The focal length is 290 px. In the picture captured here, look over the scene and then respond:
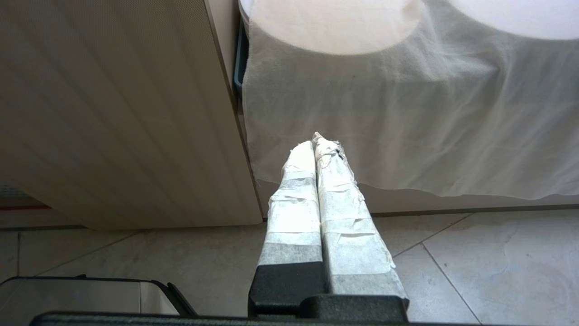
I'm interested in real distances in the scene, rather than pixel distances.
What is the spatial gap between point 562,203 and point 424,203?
353 mm

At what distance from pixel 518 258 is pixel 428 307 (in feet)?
0.840

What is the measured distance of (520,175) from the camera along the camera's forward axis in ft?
1.684

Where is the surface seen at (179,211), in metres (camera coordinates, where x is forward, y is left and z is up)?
(0.611, 0.236, -0.099)

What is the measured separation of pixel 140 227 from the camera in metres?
0.680

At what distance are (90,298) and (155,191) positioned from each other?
0.188m

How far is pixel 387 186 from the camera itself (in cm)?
52.8

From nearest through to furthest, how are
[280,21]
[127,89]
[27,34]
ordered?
1. [27,34]
2. [127,89]
3. [280,21]

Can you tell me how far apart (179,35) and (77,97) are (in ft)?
0.513

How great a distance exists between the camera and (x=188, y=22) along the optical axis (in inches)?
10.02

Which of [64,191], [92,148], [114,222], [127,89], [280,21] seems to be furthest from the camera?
[114,222]

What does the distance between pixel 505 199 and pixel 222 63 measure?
67.6 centimetres

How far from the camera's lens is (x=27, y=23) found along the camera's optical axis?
0.812 feet

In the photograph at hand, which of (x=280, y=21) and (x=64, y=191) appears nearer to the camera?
(x=280, y=21)

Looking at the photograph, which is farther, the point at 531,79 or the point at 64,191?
the point at 64,191

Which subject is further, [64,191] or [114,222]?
[114,222]

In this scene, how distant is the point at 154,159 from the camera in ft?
1.429

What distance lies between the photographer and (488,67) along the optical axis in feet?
1.166

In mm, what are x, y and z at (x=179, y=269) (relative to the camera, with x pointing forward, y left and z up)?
(676, 263, -246)

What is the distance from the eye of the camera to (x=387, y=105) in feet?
1.226

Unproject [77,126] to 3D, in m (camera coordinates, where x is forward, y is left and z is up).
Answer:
(0.366, 0.274, 0.049)

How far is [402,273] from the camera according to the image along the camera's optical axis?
0.645m

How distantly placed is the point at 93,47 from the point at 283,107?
20.8 cm
